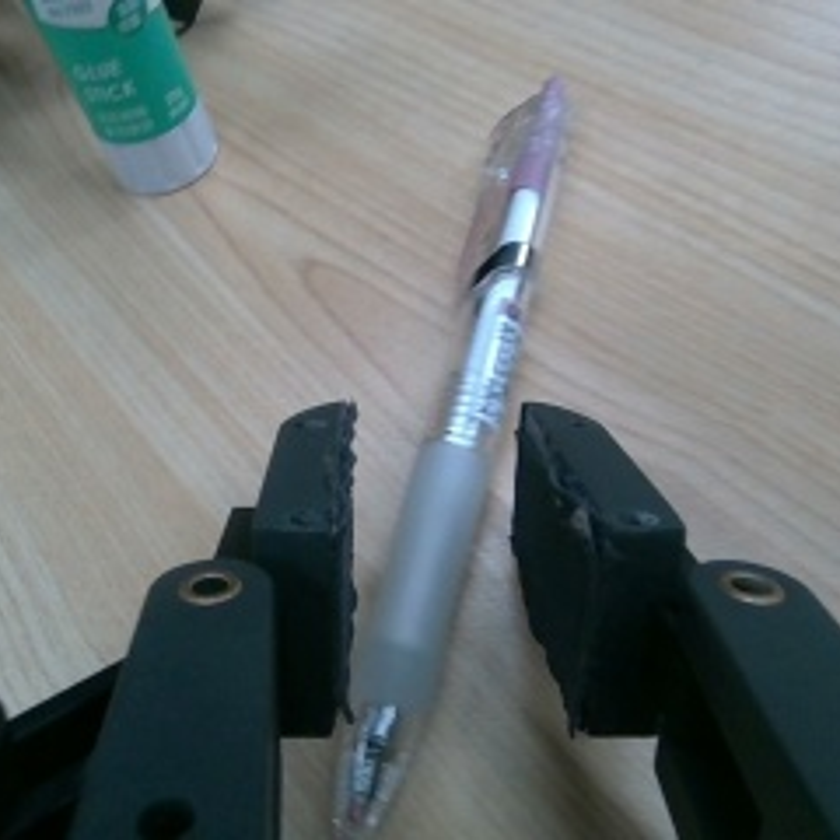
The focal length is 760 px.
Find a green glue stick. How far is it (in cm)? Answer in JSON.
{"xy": [110, 36], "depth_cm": 14.6}
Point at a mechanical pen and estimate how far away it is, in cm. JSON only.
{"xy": [407, 628], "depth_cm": 10.4}
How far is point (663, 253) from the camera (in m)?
0.141
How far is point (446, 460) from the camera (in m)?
0.101
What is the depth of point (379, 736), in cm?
9.9
